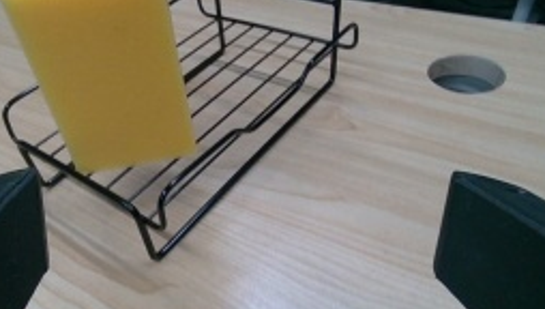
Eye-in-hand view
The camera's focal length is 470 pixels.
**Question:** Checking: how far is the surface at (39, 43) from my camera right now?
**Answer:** ~19.9cm

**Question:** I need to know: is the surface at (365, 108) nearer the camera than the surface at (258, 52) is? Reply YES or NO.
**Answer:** YES

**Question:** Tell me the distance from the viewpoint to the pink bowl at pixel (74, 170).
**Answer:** not in frame

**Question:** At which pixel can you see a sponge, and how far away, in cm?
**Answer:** (99, 56), 20.9cm

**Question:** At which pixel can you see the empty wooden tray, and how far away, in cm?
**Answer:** not in the image

